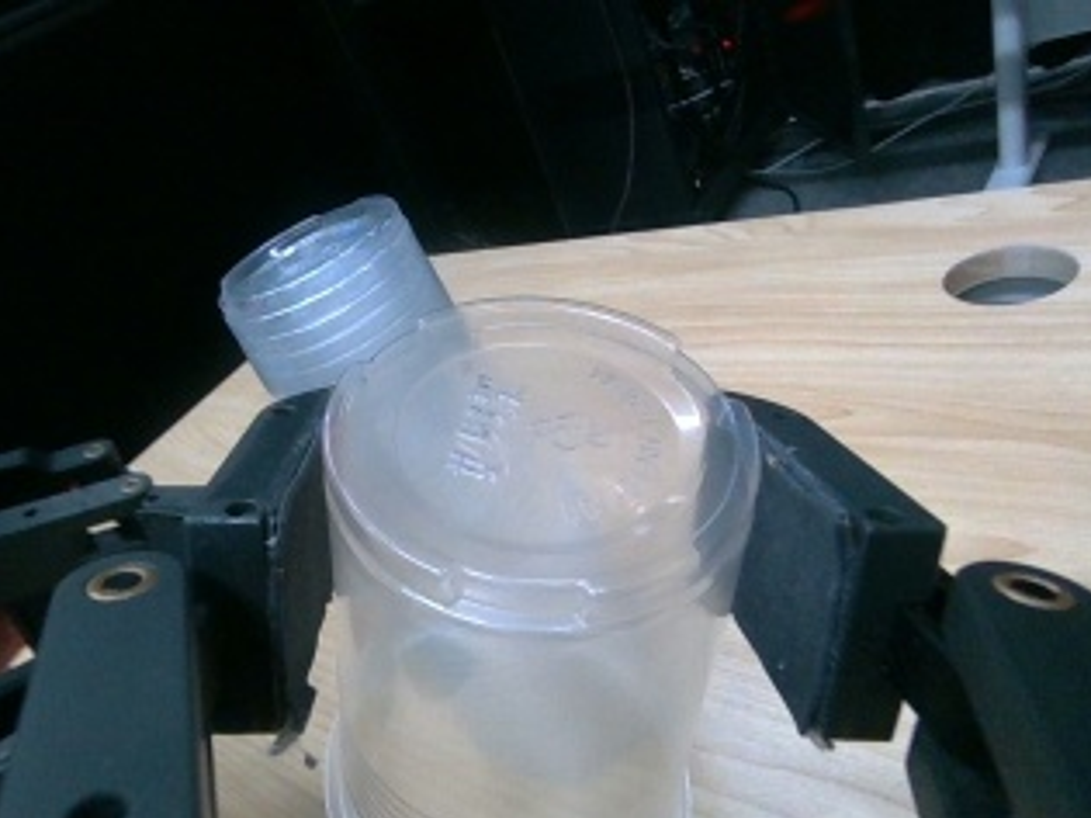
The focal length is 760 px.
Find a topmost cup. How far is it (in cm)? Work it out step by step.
Location: (334, 285)
Edges: (241, 346), (418, 244)
Size in pixels = √((418 − 241)² + (346 − 244)²) = 204 px
Physical size ≈ 4.7 cm
Depth = focal length × physical size / size in pixels = 760 × 4.7 / 204 = 17.5 cm
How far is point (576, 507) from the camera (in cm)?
8.4
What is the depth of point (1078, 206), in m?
0.361
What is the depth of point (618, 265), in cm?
52.0
